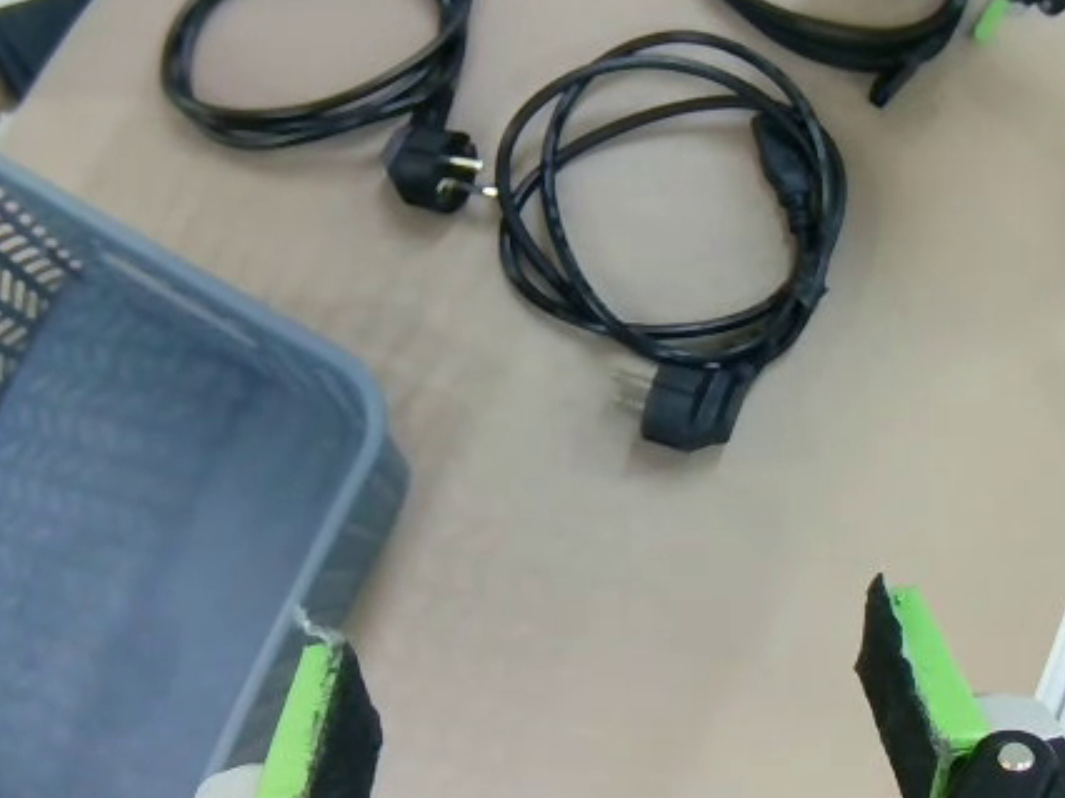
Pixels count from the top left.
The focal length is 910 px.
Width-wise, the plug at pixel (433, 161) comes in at thirty-nine millimetres.
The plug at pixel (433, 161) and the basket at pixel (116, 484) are two hundred four millimetres apart.
